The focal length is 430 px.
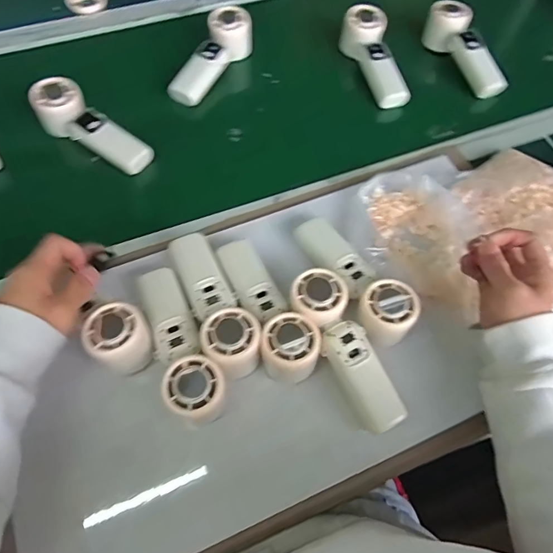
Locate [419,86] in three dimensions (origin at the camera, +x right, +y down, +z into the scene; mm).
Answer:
(238, -316, 719)

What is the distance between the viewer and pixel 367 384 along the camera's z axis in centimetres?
42.1

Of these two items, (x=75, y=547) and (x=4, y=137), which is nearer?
(x=75, y=547)

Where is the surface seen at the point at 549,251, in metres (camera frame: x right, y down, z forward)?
(0.310, -0.029, 0.495)

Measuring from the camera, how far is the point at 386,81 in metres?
0.622

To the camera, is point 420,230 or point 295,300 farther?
point 420,230

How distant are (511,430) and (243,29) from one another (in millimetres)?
619

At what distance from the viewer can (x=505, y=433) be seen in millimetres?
401

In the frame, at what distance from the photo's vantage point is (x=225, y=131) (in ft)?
1.969

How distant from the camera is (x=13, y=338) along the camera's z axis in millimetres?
342

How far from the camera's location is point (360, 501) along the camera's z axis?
53.1cm

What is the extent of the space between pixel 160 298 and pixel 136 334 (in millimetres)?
53

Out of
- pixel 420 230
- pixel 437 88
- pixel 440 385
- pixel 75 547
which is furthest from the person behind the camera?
pixel 437 88

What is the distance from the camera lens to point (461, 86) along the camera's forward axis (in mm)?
673

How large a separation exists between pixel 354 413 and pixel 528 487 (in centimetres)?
15.8

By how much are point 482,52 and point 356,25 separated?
19.2cm

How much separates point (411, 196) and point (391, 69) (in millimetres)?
222

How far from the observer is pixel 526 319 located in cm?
38.4

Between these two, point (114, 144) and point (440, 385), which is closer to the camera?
point (440, 385)

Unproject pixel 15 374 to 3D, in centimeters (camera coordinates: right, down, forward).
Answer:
(-20.4, 7.7, 33.5)

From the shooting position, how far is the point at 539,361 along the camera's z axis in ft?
1.252

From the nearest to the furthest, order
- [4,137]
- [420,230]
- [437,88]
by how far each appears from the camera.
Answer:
1. [420,230]
2. [4,137]
3. [437,88]

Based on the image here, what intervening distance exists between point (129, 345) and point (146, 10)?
0.580 meters
